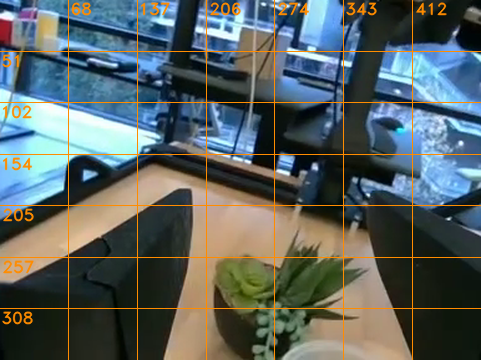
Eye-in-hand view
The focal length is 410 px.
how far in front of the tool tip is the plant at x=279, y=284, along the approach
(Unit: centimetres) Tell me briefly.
Approximately 21.7 centimeters.
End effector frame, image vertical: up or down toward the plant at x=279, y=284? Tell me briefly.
Needs to go down.
